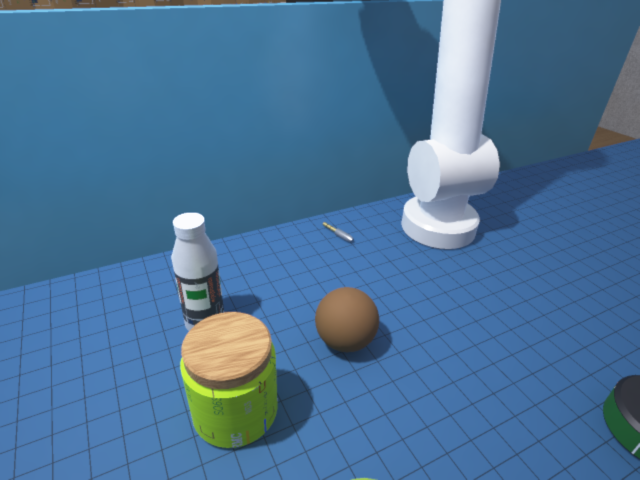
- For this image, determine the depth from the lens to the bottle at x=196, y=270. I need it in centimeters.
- 44.7 cm
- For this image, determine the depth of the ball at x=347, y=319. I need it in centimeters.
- 44.6 cm
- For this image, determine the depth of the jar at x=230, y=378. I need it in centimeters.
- 33.9 cm
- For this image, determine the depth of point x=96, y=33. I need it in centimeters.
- 57.9 cm
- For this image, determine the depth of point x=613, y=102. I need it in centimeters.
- 278.6 cm
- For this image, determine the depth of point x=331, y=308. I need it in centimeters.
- 45.5 cm
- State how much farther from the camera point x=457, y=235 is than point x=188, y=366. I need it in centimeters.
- 29.1 cm
